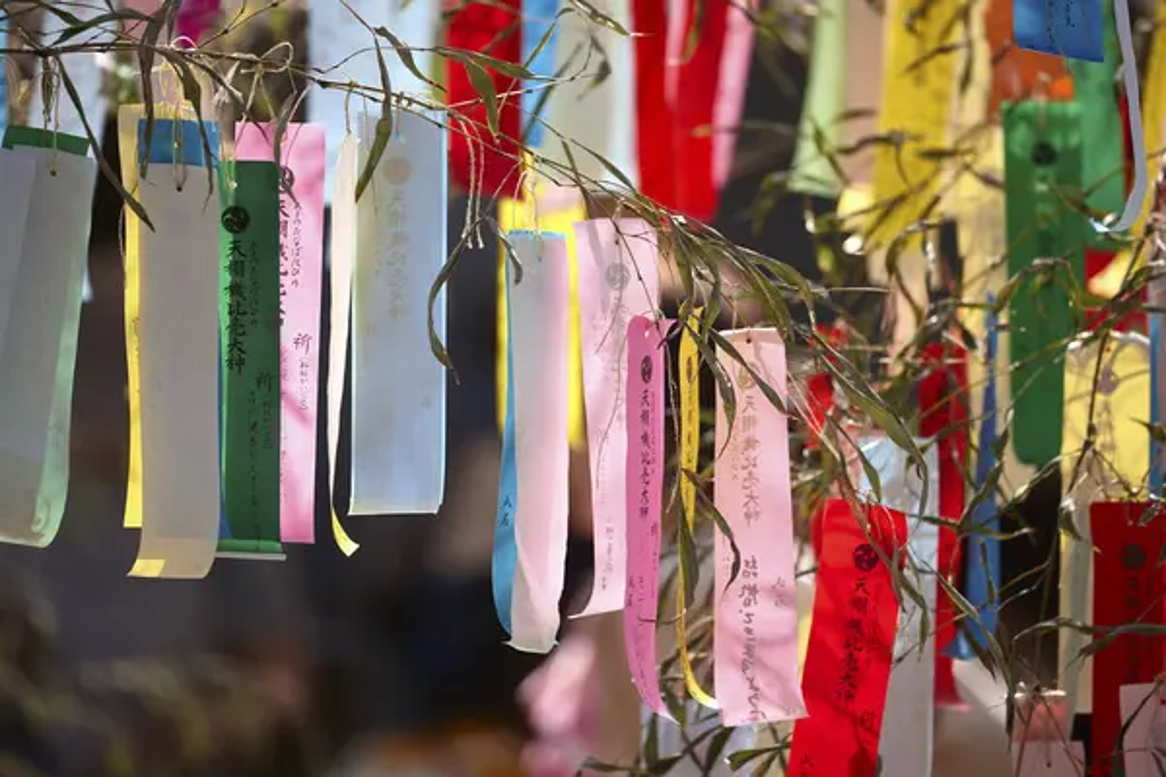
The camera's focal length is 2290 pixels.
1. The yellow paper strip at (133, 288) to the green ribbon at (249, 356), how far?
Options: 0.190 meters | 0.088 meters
0.088 meters
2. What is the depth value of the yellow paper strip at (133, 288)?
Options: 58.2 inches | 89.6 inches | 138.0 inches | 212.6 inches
58.2 inches
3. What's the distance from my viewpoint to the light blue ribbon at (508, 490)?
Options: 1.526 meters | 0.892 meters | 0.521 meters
1.526 meters
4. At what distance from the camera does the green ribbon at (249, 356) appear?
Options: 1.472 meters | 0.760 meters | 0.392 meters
1.472 meters
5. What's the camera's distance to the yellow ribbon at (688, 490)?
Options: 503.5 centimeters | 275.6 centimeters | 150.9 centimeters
150.9 centimeters
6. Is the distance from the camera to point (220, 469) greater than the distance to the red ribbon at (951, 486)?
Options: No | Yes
No
